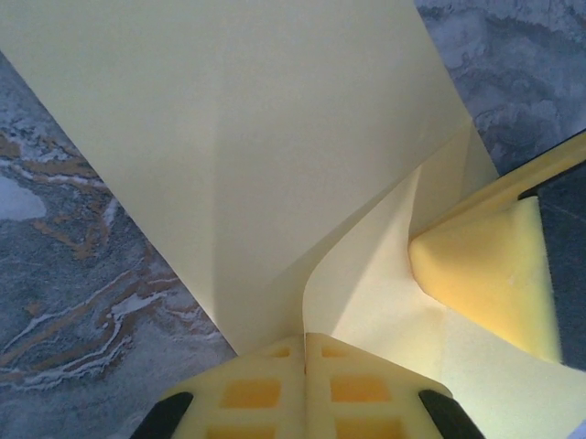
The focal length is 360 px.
<question>Pixel (65, 207) is how far from pixel (245, 337) in centimeters? Leave out the unit.</question>
<answer>5.0</answer>
<question>I want to know how far pixel (245, 337) is from the camera. Give it in centimeters. Leave out the unit.</question>
<answer>8.9</answer>
<question>What's the straight distance from pixel (16, 135) over to pixel (16, 338) in centimeters? Leave out the unit.</question>
<answer>4.1</answer>
<question>distance from camera to pixel (176, 137) in centimeters? Leave out the unit.</question>
<answer>8.3</answer>
